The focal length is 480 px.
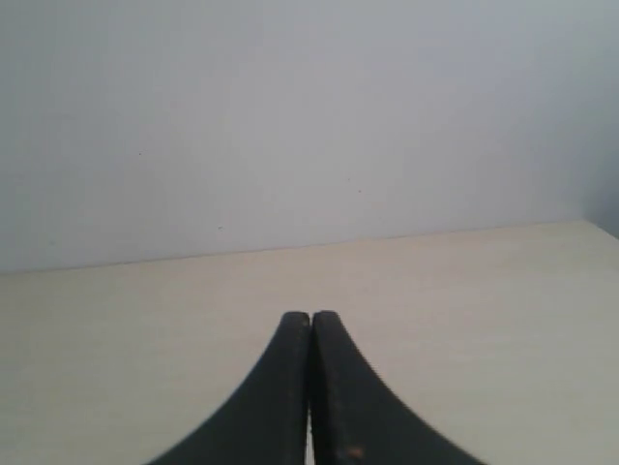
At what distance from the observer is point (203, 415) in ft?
1.359

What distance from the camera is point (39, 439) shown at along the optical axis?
40.0 cm

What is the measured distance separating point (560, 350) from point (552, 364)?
25 millimetres

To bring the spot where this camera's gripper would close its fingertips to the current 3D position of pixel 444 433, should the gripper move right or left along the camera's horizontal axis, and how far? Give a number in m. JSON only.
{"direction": "right", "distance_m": 0.108}

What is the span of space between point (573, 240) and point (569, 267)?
8.5 centimetres

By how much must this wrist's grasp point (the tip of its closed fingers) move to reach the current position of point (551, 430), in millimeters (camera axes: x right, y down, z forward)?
(191, 139, 256)

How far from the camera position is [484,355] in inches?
18.14

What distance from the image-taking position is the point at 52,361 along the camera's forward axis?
496 millimetres

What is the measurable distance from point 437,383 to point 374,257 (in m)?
0.251

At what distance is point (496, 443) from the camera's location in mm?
368

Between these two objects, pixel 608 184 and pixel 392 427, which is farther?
pixel 608 184

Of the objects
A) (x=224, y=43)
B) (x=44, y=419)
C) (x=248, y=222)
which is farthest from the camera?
(x=248, y=222)

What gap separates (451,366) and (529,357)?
7.5 centimetres

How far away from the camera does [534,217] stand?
715 millimetres

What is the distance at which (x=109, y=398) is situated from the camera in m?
0.440

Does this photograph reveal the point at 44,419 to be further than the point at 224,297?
No

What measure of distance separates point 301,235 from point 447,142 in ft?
0.798

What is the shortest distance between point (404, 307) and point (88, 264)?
18.09 inches

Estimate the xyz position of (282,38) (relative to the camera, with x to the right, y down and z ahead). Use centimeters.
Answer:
(-3.0, -20.7, 57.0)

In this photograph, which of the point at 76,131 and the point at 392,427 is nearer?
the point at 392,427

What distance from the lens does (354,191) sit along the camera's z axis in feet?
2.210

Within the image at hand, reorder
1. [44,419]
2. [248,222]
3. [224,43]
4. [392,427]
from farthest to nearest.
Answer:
[248,222]
[224,43]
[44,419]
[392,427]

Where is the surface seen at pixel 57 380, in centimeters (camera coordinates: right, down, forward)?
(-24.4, 16.3, 46.9)

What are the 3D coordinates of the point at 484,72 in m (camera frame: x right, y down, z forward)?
(0.222, -0.177, 0.607)

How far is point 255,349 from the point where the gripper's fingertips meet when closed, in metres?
0.391

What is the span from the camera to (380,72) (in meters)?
0.597

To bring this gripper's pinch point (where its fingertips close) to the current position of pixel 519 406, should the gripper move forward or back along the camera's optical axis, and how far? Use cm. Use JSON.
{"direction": "forward", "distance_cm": 28.0}
